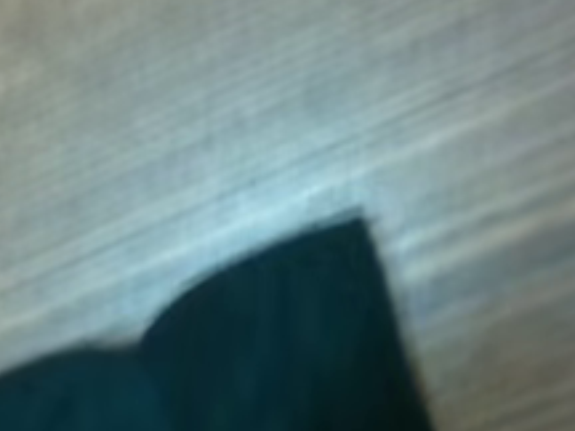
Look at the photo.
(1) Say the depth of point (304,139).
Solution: 0.200m
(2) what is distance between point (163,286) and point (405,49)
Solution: 0.076m
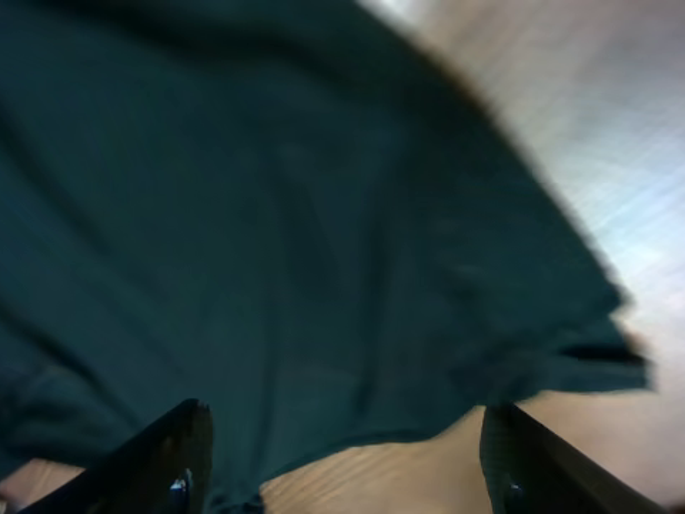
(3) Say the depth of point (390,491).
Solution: 0.375m
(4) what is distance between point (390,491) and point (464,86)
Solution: 0.329m
